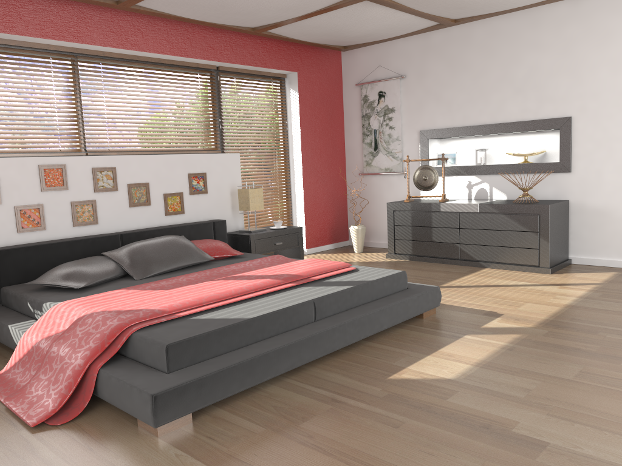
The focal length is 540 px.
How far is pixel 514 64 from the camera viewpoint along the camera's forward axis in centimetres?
524

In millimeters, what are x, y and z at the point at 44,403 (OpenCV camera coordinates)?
(-1168, 745, 2357)

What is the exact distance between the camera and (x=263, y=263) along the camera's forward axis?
3.96 metres

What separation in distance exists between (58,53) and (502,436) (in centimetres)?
430

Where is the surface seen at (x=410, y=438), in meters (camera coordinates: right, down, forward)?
(0.37, 0.77, 2.02)

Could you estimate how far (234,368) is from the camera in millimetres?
2364

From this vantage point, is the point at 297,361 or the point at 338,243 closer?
the point at 297,361

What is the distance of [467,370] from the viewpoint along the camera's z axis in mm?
2649

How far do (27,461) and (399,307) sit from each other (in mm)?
2089

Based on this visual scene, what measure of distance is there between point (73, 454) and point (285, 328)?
1136mm

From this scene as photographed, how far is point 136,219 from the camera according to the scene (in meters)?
4.65

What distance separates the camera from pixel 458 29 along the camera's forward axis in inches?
220

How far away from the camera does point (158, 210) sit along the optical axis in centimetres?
480

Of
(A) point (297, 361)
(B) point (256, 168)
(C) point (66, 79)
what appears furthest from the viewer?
(B) point (256, 168)

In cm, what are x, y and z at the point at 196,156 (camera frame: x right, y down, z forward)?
(-108, -72, 507)

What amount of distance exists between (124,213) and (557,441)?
12.2 ft

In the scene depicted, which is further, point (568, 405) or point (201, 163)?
point (201, 163)

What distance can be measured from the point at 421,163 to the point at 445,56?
1.16 m

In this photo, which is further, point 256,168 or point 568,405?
point 256,168

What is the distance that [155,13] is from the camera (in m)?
4.50

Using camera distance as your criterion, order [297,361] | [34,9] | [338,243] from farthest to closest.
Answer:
[338,243]
[34,9]
[297,361]

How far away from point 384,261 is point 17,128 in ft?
11.7

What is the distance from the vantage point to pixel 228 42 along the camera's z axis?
539 cm
